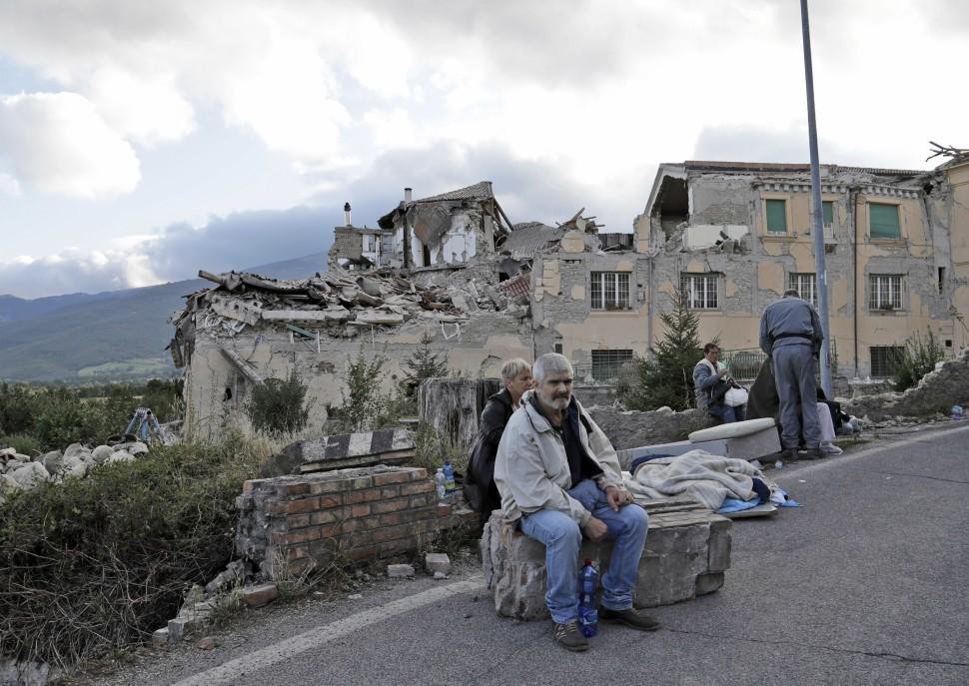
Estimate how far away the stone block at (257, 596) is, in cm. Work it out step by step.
Edge pixels: (240, 599), (278, 592)
Actual size ≈ 25.6 cm
Apparent size = √((278 − 240)² + (599 − 592)²) = 39 px
Focal length ≈ 730 px
Depth = focal length × actual size / apparent size = 730 × 25.6 / 39 = 479.2 cm
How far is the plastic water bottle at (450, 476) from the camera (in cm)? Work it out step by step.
Edge pixels: (447, 460), (452, 491)
Actual size ≈ 29.8 cm
Apparent size = √((452 − 447)² + (491 − 460)²) = 31 px
Depth = focal length × actual size / apparent size = 730 × 29.8 / 31 = 701.7 cm
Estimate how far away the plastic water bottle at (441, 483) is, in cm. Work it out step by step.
Edge pixels: (440, 467), (441, 499)
Actual size ≈ 29.4 cm
Apparent size = √((441 − 440)² + (499 − 467)²) = 32 px
Depth = focal length × actual size / apparent size = 730 × 29.4 / 32 = 670.7 cm
